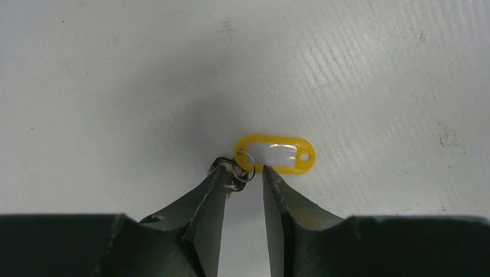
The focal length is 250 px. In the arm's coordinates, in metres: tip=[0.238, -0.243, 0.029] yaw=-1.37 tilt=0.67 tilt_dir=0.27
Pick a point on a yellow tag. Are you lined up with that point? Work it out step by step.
Yellow tag: pixel (286, 153)
Going straight down, the gripper lands at: (246, 168)
Offset right in the picture ~ 0.025 m
Offset up in the picture ~ 0.010 m
Picture right, in the arm's axes = (cos(yaw), sin(yaw)) = (cos(-1.37), sin(-1.37)) = (0.199, -0.980)
Picture up, in the arm's axes = (-sin(yaw), cos(yaw)) = (0.980, 0.199)
Move = offset right * picture right + offset up * picture up = 0.025 * (0.199, -0.980) + 0.010 * (0.980, 0.199) = (0.015, -0.023) m
New position = tip + move = (0.238, -0.243) + (0.015, -0.023) = (0.253, -0.266) m
Distance to move = sqrt(0.015**2 + (-0.023)**2) = 0.027 m
Lined up (within 0.02 m)? 0.027 >= 0.02, so no
